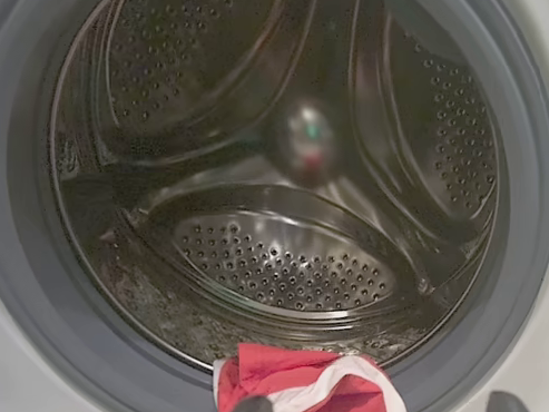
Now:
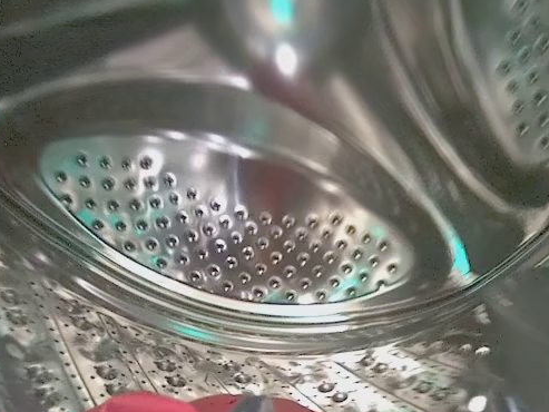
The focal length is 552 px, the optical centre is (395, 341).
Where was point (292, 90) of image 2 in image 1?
[316, 186]
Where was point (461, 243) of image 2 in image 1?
[422, 269]
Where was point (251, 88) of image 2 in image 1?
[292, 186]
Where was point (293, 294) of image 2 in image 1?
[321, 305]
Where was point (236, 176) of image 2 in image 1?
[284, 234]
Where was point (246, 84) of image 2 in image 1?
[289, 183]
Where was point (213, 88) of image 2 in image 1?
[269, 187]
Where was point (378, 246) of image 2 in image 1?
[372, 272]
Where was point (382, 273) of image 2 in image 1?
[376, 289]
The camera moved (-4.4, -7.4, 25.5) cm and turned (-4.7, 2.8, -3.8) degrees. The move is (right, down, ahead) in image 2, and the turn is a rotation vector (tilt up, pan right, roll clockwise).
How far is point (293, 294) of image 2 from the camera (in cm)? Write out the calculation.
In image 1: (321, 305)
Lens distortion: small
With the camera's turn undone = (321, 305) rotated by (4.7, -2.8, 3.8) degrees = (297, 253)
Shift in y = 253 - 294 = -41 px
Pixels from centre = 253 - 341 = -88 px
Depth = (focal length * move down - pixels from centre * move ahead) / shift = (552 * (-7.4) - (-88) * 25.5) / (-41) = (-4084.8 - (-2244)) / (-41) = -1840.8 / (-41) = 44.9 cm
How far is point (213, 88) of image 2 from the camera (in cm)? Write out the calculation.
In image 1: (269, 187)
Lens distortion: small
With the camera's turn undone = (269, 187) rotated by (4.7, -2.8, 3.8) degrees = (249, 125)
Shift in y = 125 - 88 = 37 px
Pixels from centre = 125 - 341 = -216 px
Depth = (focal length * move down - pixels from centre * move ahead) / shift = (552 * (-7.4) - (-216) * 25.5) / 37 = (-4084.8 - (-5508)) / 37 = 1423.2 / 37 = 38.5 cm
